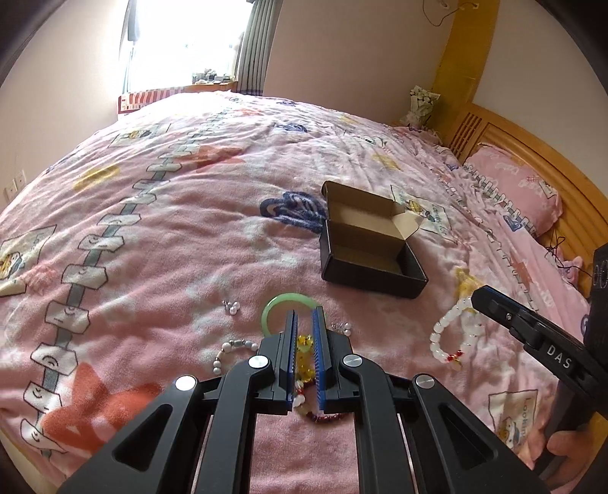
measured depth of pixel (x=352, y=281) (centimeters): 30
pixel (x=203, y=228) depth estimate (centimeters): 33
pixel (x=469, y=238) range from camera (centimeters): 52
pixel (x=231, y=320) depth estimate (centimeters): 24
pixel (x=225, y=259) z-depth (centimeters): 30
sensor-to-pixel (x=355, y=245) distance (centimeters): 38
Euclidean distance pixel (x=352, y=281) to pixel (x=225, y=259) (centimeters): 17
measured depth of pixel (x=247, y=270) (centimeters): 29
